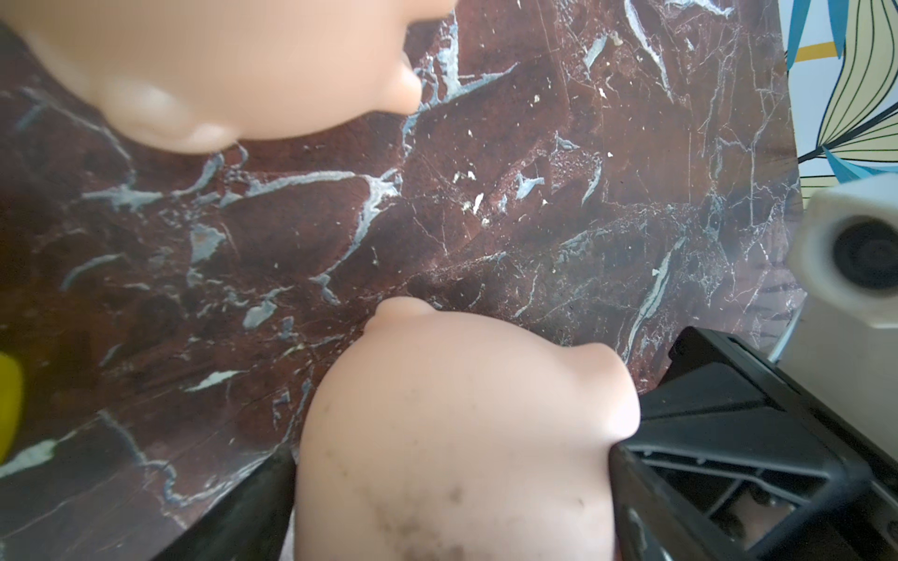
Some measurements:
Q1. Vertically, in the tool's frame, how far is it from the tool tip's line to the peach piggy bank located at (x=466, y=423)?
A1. Up: 2.5 centimeters.

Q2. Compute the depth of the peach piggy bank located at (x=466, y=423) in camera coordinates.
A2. 7.5 centimeters.

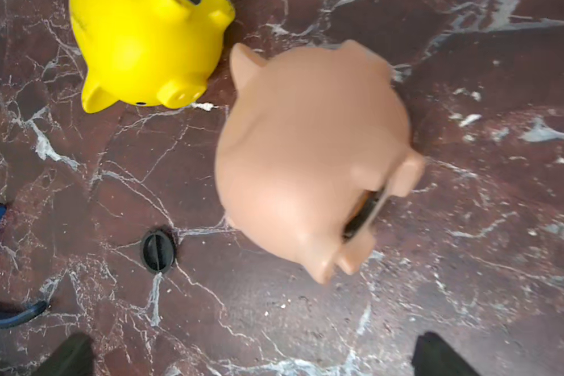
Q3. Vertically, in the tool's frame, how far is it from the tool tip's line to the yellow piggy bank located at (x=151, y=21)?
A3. Up: 4.0 centimeters.

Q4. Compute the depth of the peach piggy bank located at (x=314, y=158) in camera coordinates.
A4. 18.2 centimeters.

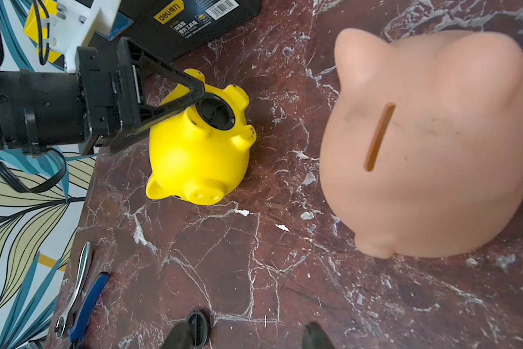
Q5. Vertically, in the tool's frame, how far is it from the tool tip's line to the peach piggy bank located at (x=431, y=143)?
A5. Up: 3.9 centimeters.

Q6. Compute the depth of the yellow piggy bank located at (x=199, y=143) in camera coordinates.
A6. 25.6 centimeters.

